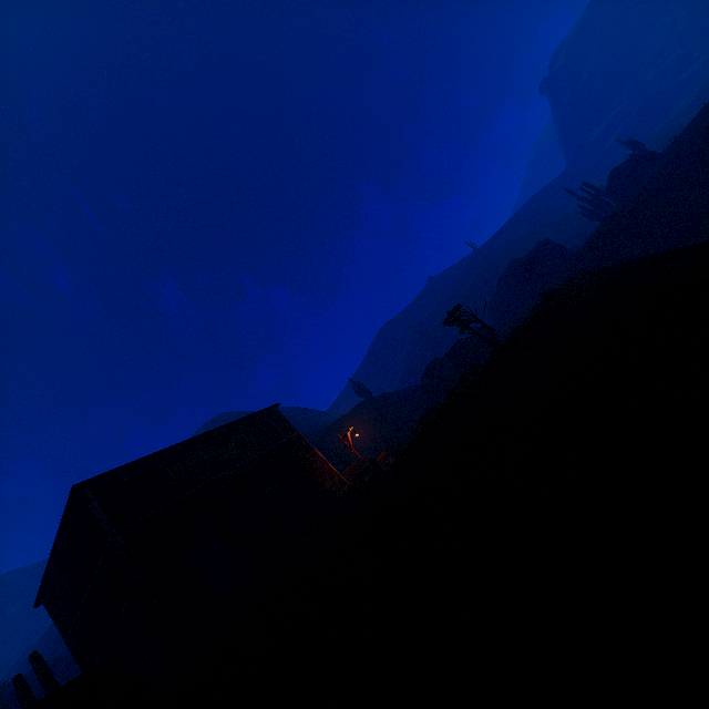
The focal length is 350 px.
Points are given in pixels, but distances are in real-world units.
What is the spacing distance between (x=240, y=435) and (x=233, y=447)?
865 mm

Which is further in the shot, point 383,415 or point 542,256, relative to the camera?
point 542,256

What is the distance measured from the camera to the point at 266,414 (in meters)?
19.8

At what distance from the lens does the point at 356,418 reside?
3831 centimetres

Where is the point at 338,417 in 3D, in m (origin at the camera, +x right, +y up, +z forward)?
(-2.89, -11.26, 63.75)

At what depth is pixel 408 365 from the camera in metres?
77.8

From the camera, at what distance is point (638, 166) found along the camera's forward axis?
122 ft

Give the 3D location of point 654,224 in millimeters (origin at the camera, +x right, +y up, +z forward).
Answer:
(23233, 10092, 27484)

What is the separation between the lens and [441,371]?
34.4 m

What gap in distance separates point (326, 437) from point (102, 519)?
2684cm

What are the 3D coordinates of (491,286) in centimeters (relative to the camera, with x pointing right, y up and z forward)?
(2458, 1224, 6369)

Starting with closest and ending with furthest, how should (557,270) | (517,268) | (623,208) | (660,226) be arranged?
(660,226)
(623,208)
(557,270)
(517,268)

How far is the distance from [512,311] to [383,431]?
79.5ft

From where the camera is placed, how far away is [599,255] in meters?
30.4

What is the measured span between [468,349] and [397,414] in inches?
430

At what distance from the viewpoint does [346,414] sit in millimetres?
41312

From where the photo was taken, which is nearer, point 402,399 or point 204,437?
point 204,437

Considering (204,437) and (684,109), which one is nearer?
(204,437)

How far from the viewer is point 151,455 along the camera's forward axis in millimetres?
14133

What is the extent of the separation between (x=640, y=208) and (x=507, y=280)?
1614cm

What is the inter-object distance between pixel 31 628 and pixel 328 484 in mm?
94016

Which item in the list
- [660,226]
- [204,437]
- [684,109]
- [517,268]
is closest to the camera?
[204,437]

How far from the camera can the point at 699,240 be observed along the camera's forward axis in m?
23.7
